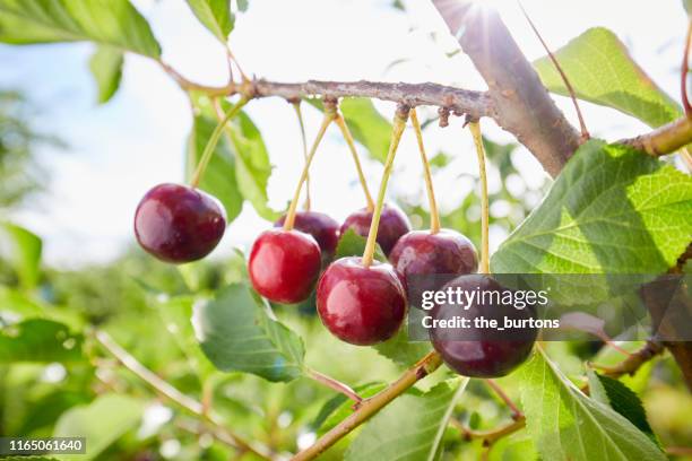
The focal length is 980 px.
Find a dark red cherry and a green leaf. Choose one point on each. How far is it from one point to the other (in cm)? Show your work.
Dark red cherry: at (482, 340), depth ≈ 20.7 cm
Green leaf: at (608, 78), depth ≈ 24.4 cm
Difference across the image ≈ 7.1 cm
Depth difference = 24.4 - 20.7 = 3.7 cm
Straight-line distance = sqrt(difference across the image^2 + depth difference^2) = sqrt(7.1^2 + 3.7^2) = 8.0 cm
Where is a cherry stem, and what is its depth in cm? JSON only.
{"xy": [386, 175], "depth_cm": 22.6}
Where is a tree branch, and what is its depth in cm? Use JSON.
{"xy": [352, 89], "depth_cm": 23.2}
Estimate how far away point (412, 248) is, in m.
0.234
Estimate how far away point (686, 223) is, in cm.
19.9
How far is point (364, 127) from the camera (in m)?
0.333
